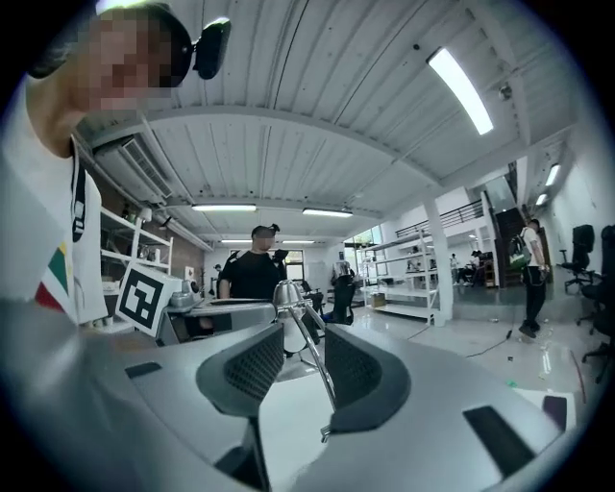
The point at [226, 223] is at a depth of 398.3 cm.
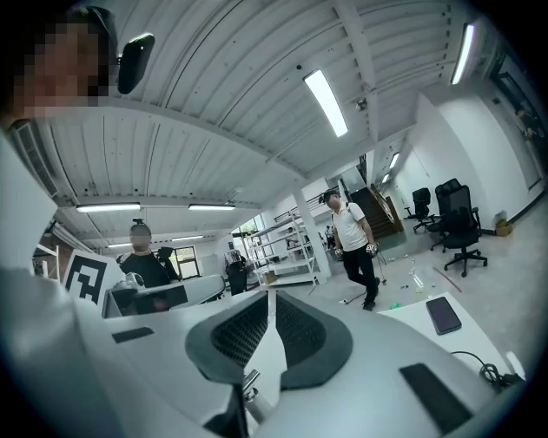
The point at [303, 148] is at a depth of 256.7 cm.
